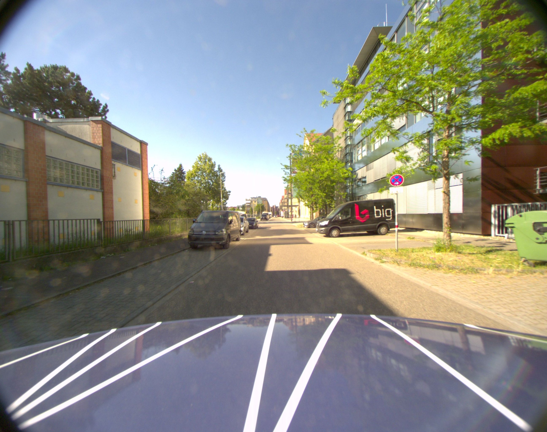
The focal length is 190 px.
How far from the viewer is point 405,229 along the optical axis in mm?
15459

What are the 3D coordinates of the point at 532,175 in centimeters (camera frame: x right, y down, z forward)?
(1274, -209, 948)

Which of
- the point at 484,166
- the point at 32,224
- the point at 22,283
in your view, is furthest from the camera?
the point at 484,166

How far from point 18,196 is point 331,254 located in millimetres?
11116

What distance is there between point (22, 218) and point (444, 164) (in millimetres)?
13716

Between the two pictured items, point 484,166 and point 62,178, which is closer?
point 62,178

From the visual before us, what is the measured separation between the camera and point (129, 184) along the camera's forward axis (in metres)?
11.0

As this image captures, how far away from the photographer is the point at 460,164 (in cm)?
556

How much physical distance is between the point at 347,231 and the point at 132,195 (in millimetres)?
13467

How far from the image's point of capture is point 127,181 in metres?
10.8

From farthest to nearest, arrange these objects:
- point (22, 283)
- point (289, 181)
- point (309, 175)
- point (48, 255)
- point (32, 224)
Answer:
point (289, 181) → point (309, 175) → point (32, 224) → point (48, 255) → point (22, 283)

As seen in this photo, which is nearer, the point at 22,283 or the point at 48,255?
the point at 22,283

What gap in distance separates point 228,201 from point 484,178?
42.8 meters

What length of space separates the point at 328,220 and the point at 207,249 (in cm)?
795

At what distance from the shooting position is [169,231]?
40.3 feet

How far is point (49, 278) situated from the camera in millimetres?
5215

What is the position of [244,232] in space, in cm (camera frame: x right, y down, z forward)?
(-255, 122, 1640)

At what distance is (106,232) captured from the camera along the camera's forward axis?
30.5 feet

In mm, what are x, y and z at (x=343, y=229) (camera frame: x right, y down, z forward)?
(4695, 792, 12997)

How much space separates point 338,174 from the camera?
27018mm

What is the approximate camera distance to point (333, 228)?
43.7 ft

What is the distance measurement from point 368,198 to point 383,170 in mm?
3737
